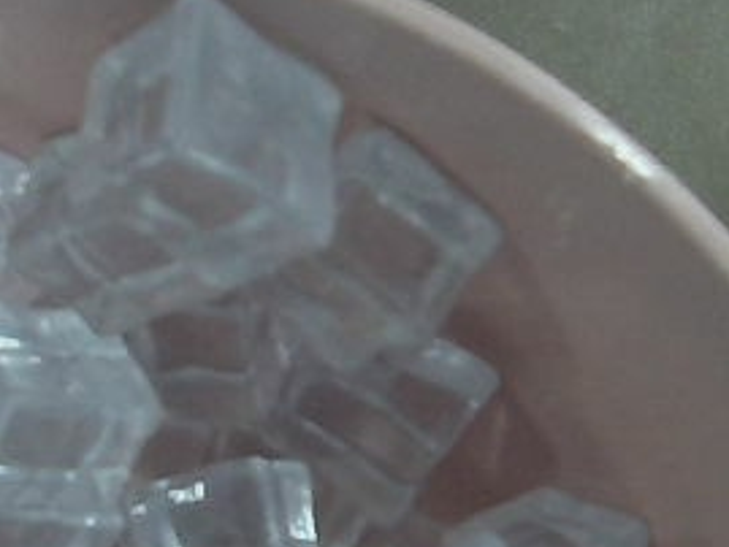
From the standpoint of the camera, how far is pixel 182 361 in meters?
0.169

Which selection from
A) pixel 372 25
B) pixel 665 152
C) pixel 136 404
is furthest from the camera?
pixel 665 152

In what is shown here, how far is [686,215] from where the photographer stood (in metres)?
0.139

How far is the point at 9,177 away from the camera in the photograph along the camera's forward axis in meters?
0.154

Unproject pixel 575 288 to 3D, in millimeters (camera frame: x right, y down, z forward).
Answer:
(25, 2, 152)

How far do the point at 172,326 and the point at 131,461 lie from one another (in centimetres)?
1.9

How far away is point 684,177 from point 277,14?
4.99 inches

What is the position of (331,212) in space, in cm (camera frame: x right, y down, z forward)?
(-0.4, -0.7, 15.0)

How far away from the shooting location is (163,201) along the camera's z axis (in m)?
0.145

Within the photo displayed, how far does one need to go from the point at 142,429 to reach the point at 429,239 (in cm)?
4.6

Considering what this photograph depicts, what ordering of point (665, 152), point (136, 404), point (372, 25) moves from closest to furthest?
point (372, 25), point (136, 404), point (665, 152)

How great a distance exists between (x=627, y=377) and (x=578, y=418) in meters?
0.011

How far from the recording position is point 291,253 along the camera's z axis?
0.150 m

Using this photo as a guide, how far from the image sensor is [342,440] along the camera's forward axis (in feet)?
0.563

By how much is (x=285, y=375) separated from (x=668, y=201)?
57mm

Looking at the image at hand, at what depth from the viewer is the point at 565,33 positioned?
0.817ft

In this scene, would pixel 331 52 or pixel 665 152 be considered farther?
pixel 665 152

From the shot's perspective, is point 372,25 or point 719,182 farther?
point 719,182

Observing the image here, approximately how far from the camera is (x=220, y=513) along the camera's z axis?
0.557 ft

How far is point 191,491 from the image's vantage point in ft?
0.559

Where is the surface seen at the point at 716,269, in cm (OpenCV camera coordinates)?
(3.7, 0.0, 13.8)

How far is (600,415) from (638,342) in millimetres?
13

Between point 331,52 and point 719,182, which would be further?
point 719,182
